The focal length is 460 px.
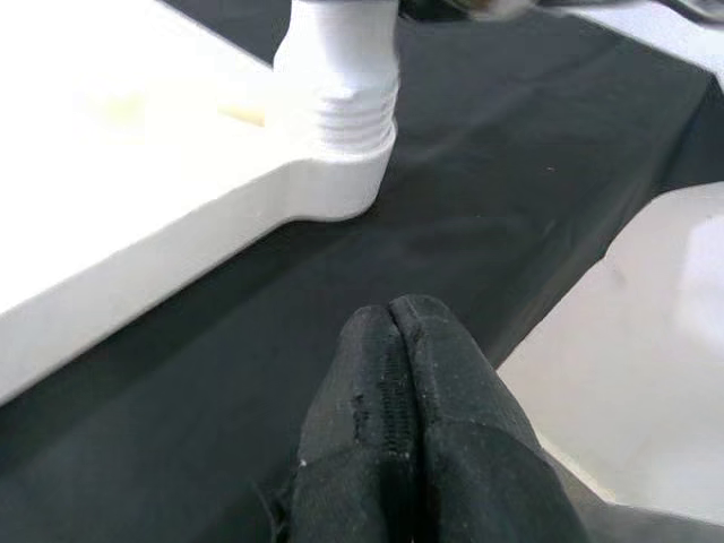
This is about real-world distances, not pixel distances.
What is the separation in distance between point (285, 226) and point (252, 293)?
4.1 centimetres

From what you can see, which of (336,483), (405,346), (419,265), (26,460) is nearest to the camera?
(336,483)

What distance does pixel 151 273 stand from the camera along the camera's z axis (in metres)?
0.163

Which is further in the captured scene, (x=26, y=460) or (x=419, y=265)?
(x=419, y=265)

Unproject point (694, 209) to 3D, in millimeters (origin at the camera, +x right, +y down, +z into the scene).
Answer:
(346, -70, 492)

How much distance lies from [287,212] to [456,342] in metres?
0.140

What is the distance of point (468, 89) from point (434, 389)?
0.989 feet

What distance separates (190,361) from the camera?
16.0cm

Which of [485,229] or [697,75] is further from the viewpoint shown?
[697,75]

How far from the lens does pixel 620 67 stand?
0.394 m

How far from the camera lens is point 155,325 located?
0.167m

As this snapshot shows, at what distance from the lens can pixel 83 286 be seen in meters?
0.145

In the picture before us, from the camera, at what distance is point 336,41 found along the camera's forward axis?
0.164 metres

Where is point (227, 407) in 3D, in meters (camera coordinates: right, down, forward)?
(-0.046, 0.044, 0.154)

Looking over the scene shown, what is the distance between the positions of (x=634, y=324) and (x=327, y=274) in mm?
553

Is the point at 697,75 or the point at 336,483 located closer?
the point at 336,483

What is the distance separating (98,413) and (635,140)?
343 millimetres

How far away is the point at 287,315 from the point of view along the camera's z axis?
0.179m

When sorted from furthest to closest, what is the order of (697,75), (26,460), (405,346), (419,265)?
(697,75) > (419,265) > (26,460) > (405,346)

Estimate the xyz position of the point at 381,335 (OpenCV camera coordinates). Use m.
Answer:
(0.003, 0.010, 0.081)

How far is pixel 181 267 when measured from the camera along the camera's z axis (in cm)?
17.3

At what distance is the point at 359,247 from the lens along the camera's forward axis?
0.209 m

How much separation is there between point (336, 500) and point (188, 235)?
0.133 metres
